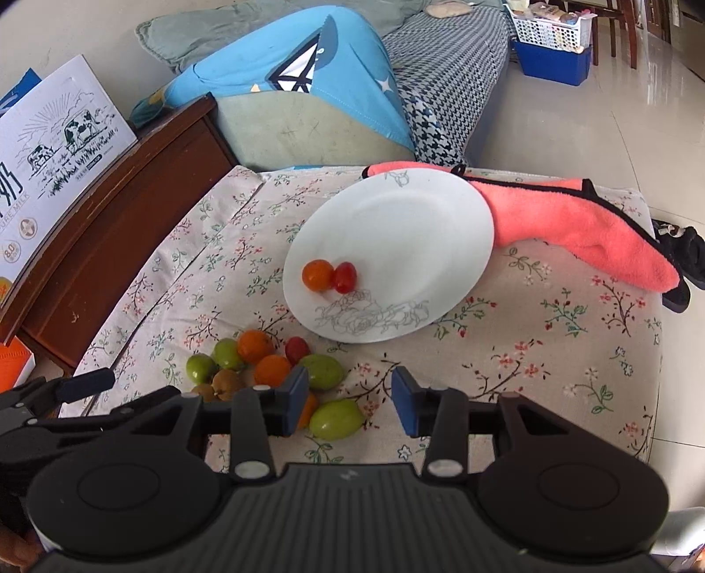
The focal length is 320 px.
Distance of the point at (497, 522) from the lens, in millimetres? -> 40 mm
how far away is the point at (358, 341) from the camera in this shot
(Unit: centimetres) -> 25.0 cm
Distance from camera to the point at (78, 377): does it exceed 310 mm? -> no
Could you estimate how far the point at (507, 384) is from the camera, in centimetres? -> 20.2 cm
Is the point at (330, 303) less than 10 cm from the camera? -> no
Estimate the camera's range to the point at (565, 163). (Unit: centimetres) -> 78.2 cm
